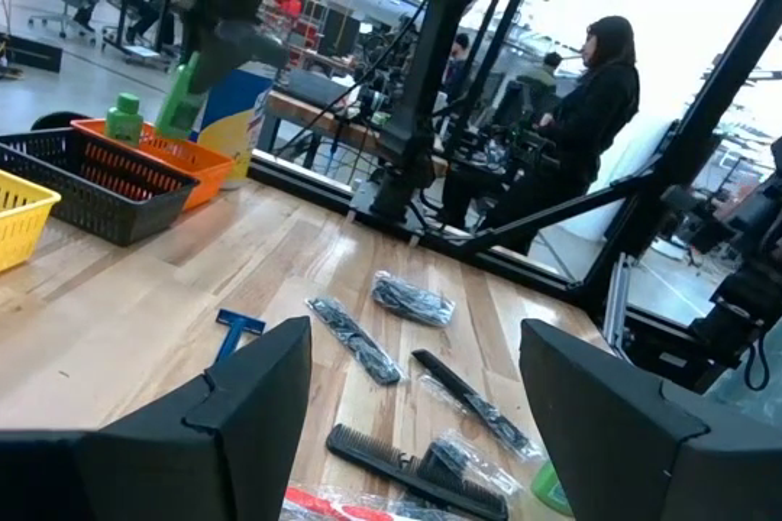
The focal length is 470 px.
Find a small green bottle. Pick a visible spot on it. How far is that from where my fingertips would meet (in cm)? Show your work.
Where the fingertips would meet: at (416, 347), depth ≈ 11.0 cm
Small green bottle: at (125, 117), depth ≈ 52.0 cm
Ahead = object depth - fingertip depth = 52.0 - 11.0 = 41.0 cm
Right of the fingertips ≈ -28.7 cm
Down from the fingertips ≈ -18.4 cm
Total distance = √(ahead² + right² + down²) = √(41.0² + (-28.7)² + (-18.4)²) = 53.3 cm
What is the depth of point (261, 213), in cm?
64.0
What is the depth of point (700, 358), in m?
0.797
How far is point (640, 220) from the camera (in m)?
0.729
